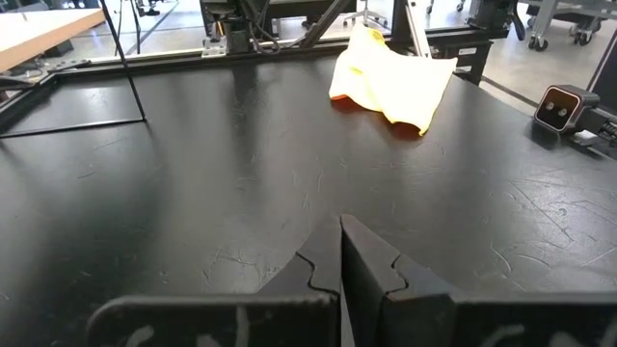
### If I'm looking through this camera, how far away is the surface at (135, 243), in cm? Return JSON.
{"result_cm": 26.4}

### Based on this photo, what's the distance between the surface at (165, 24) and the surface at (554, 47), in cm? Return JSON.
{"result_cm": 429.0}

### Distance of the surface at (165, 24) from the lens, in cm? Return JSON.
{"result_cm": 362.6}

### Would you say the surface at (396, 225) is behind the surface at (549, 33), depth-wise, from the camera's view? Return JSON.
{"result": false}

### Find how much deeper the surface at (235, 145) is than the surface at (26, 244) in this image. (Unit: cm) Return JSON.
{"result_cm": 12.0}

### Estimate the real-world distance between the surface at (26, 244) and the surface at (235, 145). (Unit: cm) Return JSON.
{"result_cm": 21.9}

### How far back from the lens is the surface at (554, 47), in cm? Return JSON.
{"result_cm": 320.6}

